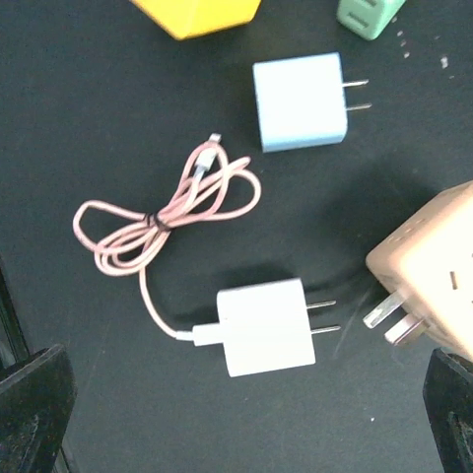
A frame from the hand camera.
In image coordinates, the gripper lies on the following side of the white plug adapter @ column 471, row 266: left.
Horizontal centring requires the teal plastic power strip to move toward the left.
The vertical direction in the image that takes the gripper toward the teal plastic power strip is up.
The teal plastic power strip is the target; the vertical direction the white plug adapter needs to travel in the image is up.
